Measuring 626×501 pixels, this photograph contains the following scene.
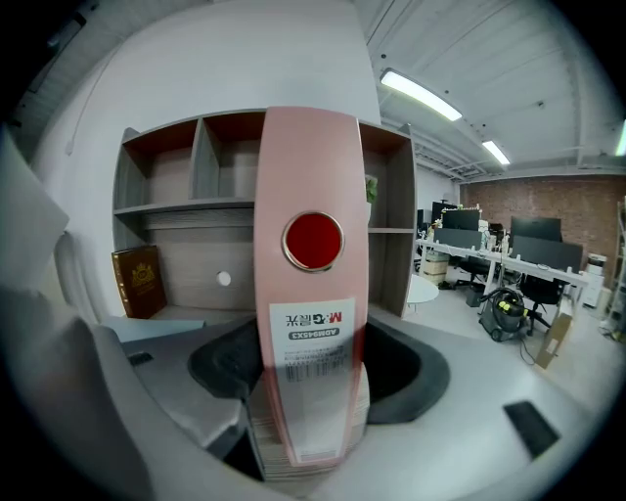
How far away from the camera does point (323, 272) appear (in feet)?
0.227

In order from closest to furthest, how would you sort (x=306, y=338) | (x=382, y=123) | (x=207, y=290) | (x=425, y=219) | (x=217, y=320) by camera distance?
(x=306, y=338) < (x=217, y=320) < (x=207, y=290) < (x=382, y=123) < (x=425, y=219)

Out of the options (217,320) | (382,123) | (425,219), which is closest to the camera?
(217,320)

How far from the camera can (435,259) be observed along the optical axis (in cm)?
205.8

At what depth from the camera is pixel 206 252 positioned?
1.297 feet

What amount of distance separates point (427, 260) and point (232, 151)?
2891 mm

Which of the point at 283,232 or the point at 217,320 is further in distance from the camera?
the point at 217,320

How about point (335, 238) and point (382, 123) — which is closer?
point (335, 238)

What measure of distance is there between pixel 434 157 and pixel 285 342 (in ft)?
14.907

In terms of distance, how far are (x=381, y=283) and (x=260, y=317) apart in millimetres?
527

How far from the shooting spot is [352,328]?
2.81 inches

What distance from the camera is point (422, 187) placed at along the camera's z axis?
3404mm

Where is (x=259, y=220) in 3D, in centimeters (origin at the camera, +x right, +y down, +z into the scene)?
(-2.7, -1.2, 6.7)

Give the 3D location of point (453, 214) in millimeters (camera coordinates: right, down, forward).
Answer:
(1981, -438, 1681)

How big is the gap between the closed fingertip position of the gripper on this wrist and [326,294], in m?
0.049

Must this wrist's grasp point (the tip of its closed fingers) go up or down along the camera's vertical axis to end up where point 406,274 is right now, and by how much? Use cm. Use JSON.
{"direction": "down", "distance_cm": 3.5}

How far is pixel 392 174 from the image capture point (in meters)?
0.431

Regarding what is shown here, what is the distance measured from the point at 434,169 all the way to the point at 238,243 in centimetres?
491.1

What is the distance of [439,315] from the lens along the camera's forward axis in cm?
131.6

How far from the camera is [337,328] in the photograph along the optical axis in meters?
0.069

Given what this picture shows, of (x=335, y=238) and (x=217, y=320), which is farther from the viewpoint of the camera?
(x=217, y=320)

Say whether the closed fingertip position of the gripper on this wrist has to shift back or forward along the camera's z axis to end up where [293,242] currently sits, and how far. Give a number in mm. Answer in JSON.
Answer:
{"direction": "back", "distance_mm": 39}

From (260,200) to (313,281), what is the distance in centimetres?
4.7

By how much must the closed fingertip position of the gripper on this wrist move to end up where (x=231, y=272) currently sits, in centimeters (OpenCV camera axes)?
(-26.2, 3.4, 31.3)

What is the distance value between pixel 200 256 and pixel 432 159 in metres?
4.632

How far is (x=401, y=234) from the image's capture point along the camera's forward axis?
415 mm

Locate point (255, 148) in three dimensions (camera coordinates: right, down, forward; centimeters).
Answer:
(-18.5, -29.0, 37.9)
